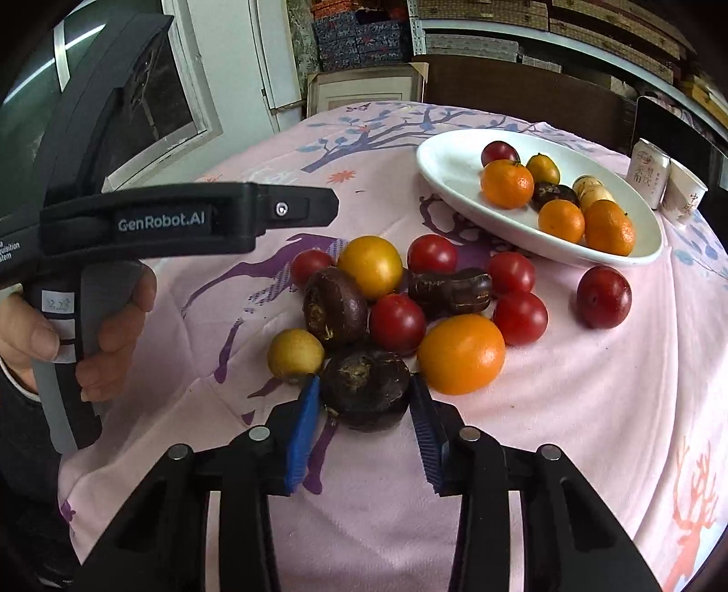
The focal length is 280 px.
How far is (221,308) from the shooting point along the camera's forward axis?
183mm

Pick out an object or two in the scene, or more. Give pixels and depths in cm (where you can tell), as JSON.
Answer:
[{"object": "white oval plate", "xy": [430, 160]}, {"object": "big orange fruit", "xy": [461, 353], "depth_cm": 10.9}, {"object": "lone red plum", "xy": [604, 297], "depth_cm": 11.6}, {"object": "paper cup", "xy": [685, 194]}, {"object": "can", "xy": [649, 172]}]

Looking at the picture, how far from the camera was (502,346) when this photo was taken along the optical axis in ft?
0.36

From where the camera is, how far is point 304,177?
0.30 meters

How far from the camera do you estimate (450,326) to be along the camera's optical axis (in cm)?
11.9

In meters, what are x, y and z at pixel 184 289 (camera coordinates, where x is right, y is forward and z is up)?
(-0.153, 0.201, 0.018)

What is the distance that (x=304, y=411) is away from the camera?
9.1cm

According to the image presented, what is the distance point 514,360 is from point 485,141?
0.915 ft

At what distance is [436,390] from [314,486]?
0.229 ft

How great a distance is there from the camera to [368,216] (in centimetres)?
22.4

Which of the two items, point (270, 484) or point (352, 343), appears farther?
point (352, 343)

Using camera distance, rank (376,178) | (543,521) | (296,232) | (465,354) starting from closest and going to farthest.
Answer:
(543,521), (465,354), (296,232), (376,178)

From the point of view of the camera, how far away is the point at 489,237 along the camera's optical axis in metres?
0.19

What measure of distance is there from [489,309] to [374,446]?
9.8 centimetres

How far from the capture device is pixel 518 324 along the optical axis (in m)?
0.12

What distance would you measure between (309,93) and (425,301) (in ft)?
5.06

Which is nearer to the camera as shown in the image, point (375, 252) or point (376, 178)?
point (375, 252)

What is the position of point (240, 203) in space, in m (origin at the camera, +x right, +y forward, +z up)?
(-0.033, 0.065, 0.028)
